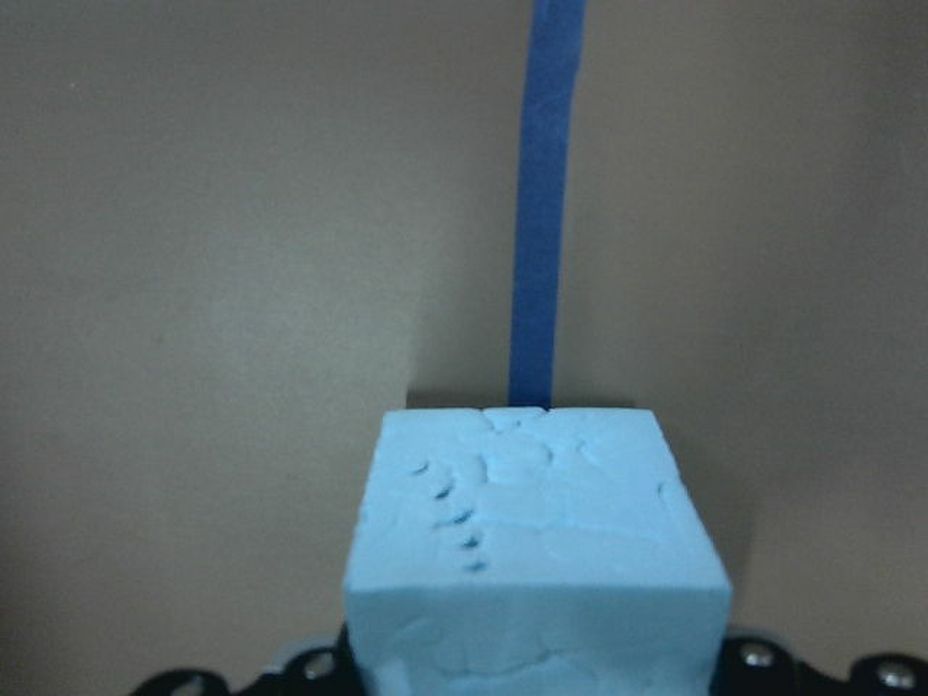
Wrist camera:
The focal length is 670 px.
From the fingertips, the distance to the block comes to 6 cm.
